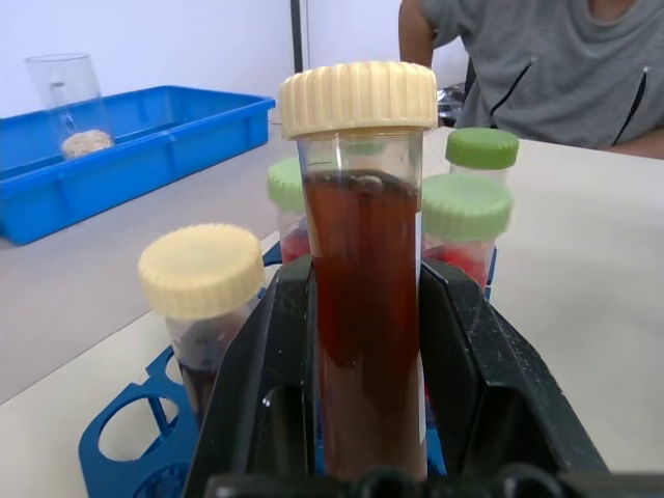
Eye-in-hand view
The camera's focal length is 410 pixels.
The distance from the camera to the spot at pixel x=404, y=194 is 8.0 cm.
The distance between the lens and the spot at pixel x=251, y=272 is 12.0 cm.
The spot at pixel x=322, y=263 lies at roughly 8.5 cm from the camera.
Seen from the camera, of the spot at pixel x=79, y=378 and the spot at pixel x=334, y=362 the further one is the spot at pixel x=79, y=378.
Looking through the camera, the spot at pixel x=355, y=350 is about 8.5 cm away.
